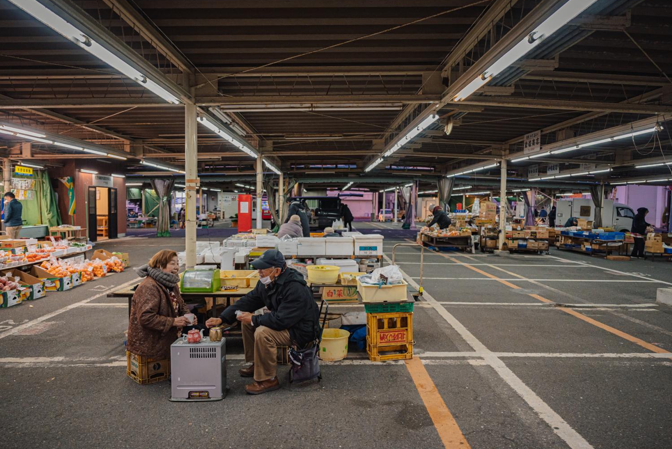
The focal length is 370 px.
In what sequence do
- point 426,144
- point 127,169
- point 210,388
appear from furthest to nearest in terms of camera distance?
point 127,169
point 426,144
point 210,388

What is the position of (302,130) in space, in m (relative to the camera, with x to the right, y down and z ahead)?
(-1.17, -3.32, 13.27)

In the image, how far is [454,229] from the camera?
1633 centimetres

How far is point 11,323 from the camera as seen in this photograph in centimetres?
611

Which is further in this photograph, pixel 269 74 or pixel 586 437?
pixel 269 74

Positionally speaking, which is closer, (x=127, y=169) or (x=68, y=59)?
(x=68, y=59)

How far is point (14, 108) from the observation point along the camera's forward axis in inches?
320

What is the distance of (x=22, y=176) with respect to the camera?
15.3 meters

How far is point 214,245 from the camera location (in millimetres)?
7769

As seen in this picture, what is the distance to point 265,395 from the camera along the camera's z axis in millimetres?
3821

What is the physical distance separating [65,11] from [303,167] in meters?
20.9

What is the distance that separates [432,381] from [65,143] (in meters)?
13.6

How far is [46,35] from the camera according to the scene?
579cm

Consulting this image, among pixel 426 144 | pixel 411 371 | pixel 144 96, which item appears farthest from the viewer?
pixel 426 144

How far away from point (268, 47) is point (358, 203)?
47.1 meters

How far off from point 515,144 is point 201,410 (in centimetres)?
1573

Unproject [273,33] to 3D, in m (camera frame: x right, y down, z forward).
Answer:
(-0.96, -2.91, 5.75)

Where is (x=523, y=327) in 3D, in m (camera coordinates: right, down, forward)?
(3.03, 1.67, 5.98)

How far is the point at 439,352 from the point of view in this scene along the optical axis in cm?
493

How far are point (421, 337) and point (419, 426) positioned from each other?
7.66 ft

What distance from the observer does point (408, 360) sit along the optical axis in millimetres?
4709

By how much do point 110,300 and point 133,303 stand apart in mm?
4669

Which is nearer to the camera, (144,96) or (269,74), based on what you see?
(269,74)
